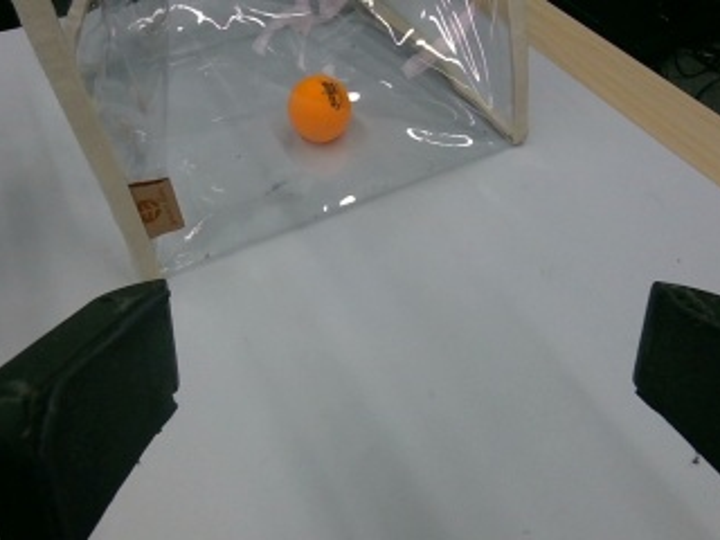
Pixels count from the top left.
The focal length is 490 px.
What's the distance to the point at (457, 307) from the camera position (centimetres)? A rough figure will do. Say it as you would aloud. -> twenty-five centimetres
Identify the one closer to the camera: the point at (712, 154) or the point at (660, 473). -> the point at (660, 473)
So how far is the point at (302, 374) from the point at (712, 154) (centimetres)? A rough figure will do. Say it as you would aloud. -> thirty-three centimetres
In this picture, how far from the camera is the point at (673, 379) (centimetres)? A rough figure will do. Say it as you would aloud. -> eight centimetres
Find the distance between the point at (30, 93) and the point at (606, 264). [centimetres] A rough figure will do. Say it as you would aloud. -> thirty-nine centimetres
